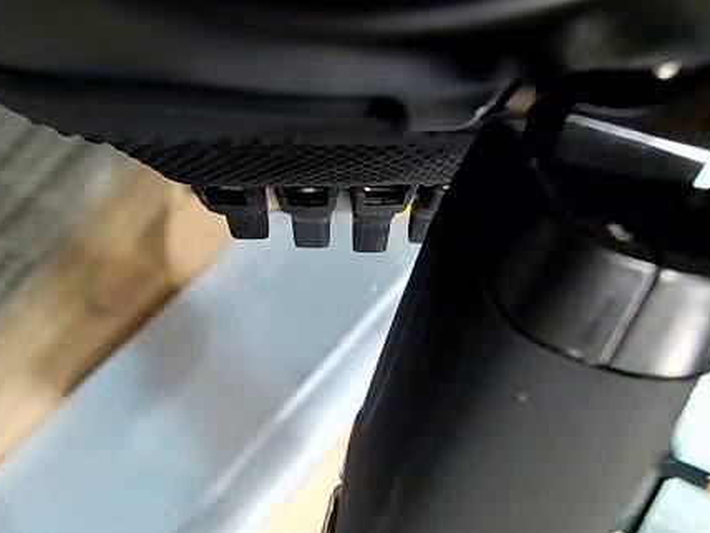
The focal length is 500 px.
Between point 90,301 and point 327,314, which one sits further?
point 90,301

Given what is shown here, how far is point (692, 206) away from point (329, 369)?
21.3cm

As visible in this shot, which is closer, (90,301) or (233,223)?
(233,223)

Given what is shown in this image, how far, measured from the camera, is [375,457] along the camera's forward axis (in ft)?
0.24

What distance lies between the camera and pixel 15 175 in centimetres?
53.7

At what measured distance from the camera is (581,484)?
64mm

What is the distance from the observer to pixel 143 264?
1.538 ft

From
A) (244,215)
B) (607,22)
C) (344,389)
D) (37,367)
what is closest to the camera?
(607,22)

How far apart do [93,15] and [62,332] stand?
465 mm

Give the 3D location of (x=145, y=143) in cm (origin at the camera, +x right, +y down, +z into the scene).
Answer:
(-3.2, -1.8, 7.6)

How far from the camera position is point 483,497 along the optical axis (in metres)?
0.07

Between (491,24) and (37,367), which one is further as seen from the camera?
(37,367)

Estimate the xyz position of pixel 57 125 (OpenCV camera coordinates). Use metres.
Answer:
(-0.040, -0.019, 0.067)

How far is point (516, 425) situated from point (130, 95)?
2.45 inches

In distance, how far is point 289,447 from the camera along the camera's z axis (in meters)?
0.24

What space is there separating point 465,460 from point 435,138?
0.146ft

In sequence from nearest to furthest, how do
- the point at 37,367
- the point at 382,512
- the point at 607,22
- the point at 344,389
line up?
the point at 607,22 → the point at 382,512 → the point at 344,389 → the point at 37,367

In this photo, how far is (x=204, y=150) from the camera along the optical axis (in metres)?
0.08

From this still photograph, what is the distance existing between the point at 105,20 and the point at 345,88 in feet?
0.09

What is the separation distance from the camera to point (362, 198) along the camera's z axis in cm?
13.6

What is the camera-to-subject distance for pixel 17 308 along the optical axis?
19.94 inches

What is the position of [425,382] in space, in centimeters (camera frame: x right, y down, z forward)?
(0.9, 1.6, 6.6)

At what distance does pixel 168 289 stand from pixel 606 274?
1.520 feet
